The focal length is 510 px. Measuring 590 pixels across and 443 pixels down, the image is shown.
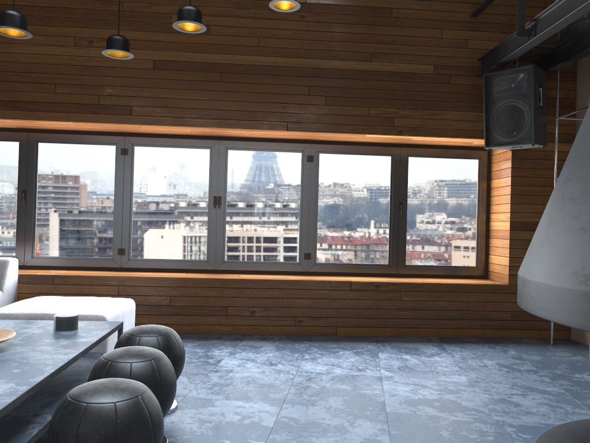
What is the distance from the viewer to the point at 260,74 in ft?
16.1

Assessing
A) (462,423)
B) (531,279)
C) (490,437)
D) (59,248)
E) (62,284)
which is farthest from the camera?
(59,248)

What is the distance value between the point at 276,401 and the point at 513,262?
3096 millimetres

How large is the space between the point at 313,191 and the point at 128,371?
3.43 metres

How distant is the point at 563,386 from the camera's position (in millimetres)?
3524

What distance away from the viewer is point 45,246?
520 cm

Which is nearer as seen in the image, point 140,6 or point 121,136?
point 140,6

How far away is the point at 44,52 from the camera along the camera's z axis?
476 centimetres

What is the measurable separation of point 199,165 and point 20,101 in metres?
1.74

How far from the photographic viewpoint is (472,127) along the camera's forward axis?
5.04m

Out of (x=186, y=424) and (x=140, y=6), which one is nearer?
(x=186, y=424)

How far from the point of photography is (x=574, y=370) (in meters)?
3.93

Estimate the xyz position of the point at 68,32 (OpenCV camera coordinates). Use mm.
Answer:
(-2113, -1753, 4775)

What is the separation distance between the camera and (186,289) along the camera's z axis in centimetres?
483

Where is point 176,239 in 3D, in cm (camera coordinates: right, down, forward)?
(-123, 20, 530)

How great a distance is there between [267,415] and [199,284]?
220 cm

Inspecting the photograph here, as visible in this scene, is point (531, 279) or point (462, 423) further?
point (462, 423)

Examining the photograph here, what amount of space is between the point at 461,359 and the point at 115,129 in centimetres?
385

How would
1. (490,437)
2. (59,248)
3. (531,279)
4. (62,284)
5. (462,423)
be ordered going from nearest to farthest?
(531,279), (490,437), (462,423), (62,284), (59,248)

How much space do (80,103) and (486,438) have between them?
169 inches

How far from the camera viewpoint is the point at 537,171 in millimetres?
5082

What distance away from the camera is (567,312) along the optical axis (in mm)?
1125

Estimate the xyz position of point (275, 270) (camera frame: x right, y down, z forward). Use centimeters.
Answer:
(-20, 53, 535)
